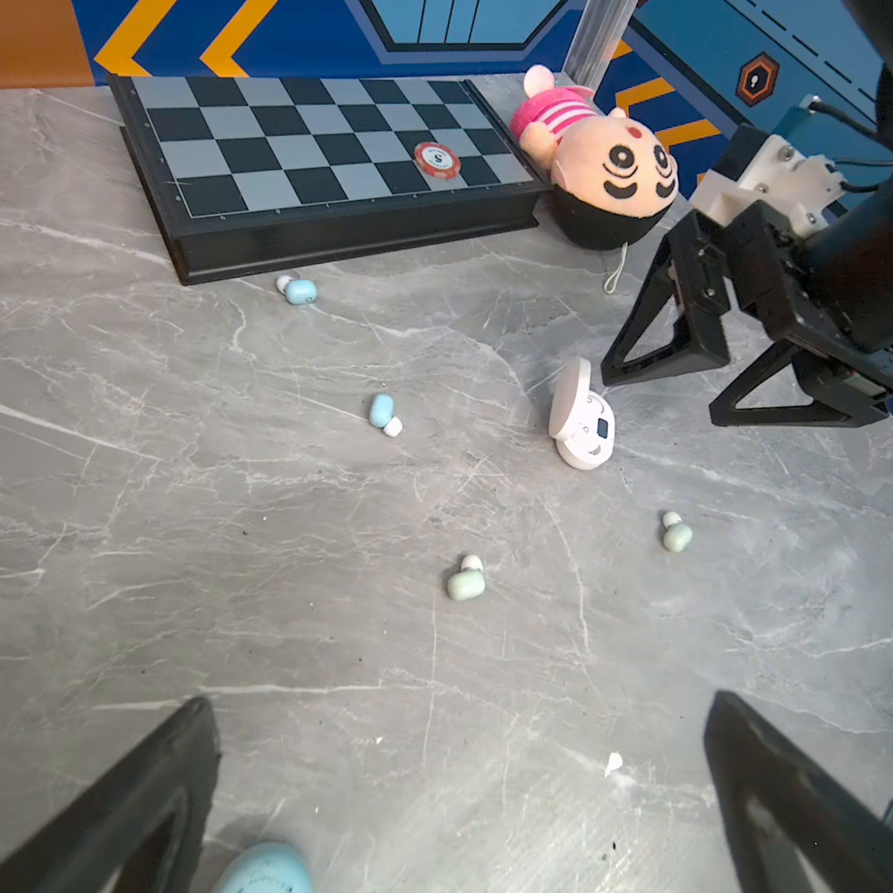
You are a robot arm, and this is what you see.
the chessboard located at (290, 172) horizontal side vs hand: left
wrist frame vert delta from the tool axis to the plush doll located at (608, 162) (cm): up: 9.3
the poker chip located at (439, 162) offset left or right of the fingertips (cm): left: 1.4
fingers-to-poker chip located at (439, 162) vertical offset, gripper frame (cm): up: 9.2
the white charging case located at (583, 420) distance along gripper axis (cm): 25.3
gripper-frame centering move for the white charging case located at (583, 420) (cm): right: 8.6 and down: 5.8
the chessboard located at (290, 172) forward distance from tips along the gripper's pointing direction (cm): 34.6
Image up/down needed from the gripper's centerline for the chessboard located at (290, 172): up
